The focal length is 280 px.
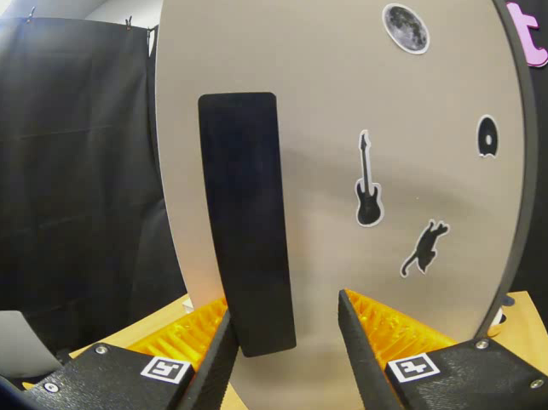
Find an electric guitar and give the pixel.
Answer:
(364, 188)

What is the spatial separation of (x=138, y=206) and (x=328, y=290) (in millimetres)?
1014

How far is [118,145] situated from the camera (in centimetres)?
92.1

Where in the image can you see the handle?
(246, 219)

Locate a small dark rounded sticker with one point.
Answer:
(487, 136)

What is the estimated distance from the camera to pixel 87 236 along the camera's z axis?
860mm

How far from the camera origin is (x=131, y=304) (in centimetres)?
99.0

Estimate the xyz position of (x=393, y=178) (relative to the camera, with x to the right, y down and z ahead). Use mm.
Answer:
(67, -16, 146)

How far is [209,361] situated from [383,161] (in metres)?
0.137

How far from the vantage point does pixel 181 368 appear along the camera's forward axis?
0.230ft

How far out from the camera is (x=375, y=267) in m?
0.157

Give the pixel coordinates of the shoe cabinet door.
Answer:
(334, 143)

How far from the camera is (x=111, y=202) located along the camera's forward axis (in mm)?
922

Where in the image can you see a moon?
(406,28)

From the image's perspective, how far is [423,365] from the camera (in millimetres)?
62

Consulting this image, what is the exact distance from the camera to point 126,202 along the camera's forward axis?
965 mm

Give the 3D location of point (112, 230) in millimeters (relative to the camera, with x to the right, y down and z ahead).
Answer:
(-611, 126, 929)

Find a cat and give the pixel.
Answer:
[426, 247]
